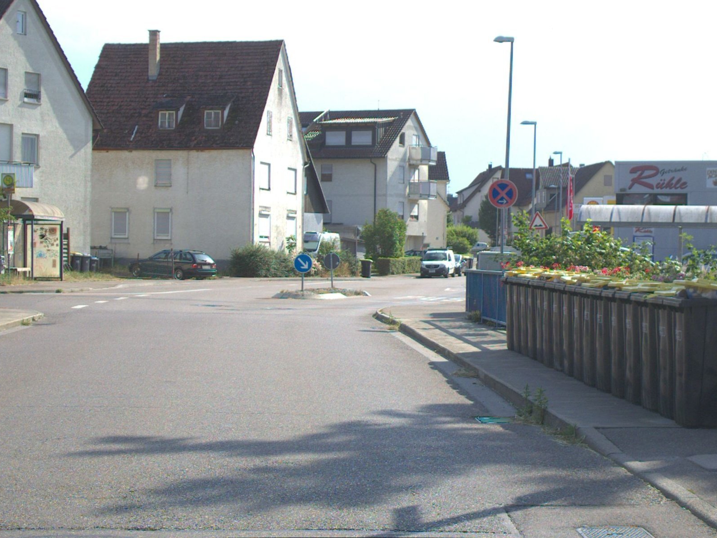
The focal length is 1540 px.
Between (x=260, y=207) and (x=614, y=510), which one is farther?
(x=260, y=207)

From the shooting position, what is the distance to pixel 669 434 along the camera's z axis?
477 inches

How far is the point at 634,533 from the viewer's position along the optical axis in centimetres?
855

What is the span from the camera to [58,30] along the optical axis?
65.5 metres

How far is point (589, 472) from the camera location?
1071cm

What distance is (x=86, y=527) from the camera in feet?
27.4

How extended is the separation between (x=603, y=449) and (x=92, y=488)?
4028 millimetres

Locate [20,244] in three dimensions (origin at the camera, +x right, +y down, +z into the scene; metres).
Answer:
(-10.60, -0.78, 48.04)

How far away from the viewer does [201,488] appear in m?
9.64

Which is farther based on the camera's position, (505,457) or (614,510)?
(505,457)

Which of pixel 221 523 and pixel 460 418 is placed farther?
pixel 460 418

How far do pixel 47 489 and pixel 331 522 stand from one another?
1972 millimetres

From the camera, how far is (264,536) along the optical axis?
831 cm

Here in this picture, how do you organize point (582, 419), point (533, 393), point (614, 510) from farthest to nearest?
point (533, 393) → point (582, 419) → point (614, 510)

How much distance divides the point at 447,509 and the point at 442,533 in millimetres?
707

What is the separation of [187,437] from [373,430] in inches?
68.2

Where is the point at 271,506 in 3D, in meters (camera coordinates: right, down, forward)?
(-0.51, 1.39, 9.03)

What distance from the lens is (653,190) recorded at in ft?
181

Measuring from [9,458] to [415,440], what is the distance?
3.29 meters

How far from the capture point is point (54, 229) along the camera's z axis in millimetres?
54191

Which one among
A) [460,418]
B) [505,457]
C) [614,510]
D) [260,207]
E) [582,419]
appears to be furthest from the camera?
[260,207]

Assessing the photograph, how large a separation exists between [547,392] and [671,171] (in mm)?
40933

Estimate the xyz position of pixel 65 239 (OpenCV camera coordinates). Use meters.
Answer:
(-10.35, -1.03, 54.12)
